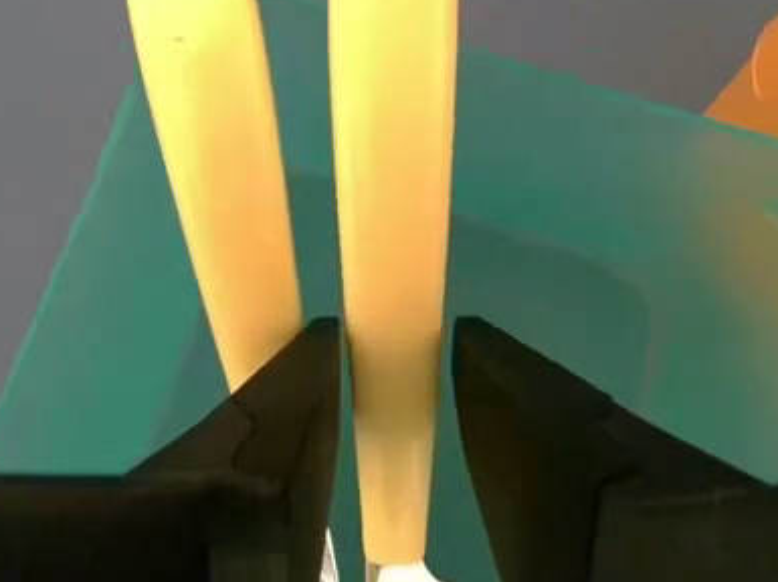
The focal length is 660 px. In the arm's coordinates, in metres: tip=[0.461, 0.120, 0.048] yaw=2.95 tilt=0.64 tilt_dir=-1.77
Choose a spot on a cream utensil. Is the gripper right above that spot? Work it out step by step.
Cream utensil: pixel (389, 203)
Spot straight below the gripper: (394, 343)
Error right in the image ≈ -0.003 m
Error up in the image ≈ 0.014 m
Image right, in the arm's axes = (cos(yaw), sin(yaw)) = (cos(2.95), sin(2.95)) = (-0.982, 0.190)
Image up, in the arm's axes = (-sin(yaw), cos(yaw)) = (-0.190, -0.982)
Move = error right × image right + error up × image up = -0.003 × (-0.982, 0.190) + 0.014 × (-0.190, -0.982) = (0.000, -0.014) m
Target = tip + move = (0.461, 0.120) + (0.000, -0.014) = (0.461, 0.106) m
Length of the move = √(0.000² + (-0.014)²) = 0.014 m
Lined up (within 0.02 m)? 0.014 < 0.02, so yes
